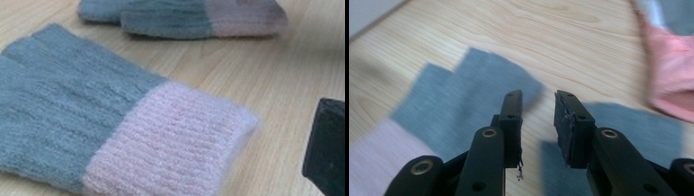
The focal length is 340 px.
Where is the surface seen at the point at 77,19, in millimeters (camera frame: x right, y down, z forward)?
(-77, -64, 269)

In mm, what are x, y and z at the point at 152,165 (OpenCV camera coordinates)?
(-9, 28, 141)

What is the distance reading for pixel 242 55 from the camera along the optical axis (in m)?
0.25

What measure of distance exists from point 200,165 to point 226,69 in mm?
103

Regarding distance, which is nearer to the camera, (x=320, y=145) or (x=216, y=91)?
(x=320, y=145)

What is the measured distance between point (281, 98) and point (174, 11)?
10.2 centimetres

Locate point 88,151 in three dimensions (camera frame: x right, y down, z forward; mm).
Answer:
(-38, 24, 149)

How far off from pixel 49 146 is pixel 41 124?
0.02 metres

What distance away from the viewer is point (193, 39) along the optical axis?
0.26 metres

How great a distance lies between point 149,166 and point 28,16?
0.632 ft

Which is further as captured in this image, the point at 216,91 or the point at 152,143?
the point at 216,91

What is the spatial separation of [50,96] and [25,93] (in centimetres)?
1.6

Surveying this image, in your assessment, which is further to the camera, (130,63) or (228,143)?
(130,63)

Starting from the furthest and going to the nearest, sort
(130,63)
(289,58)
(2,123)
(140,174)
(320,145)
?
(289,58), (130,63), (2,123), (140,174), (320,145)

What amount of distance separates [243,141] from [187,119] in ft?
0.09

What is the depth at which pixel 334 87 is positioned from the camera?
229 millimetres

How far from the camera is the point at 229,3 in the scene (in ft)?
0.90

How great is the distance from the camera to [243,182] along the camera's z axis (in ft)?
0.53

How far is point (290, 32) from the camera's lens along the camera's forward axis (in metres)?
0.28

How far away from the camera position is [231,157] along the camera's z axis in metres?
0.15

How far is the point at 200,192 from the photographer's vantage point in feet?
0.44

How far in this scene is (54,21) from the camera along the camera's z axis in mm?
264

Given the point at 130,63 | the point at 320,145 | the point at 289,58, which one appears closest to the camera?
the point at 320,145
